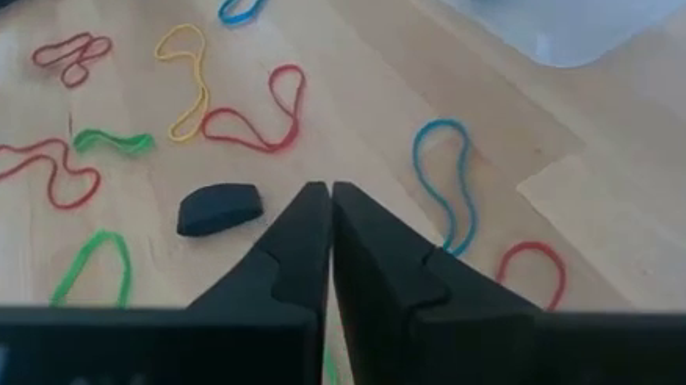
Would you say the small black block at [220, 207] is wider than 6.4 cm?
No
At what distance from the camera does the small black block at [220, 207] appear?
Roughly 30.4 cm
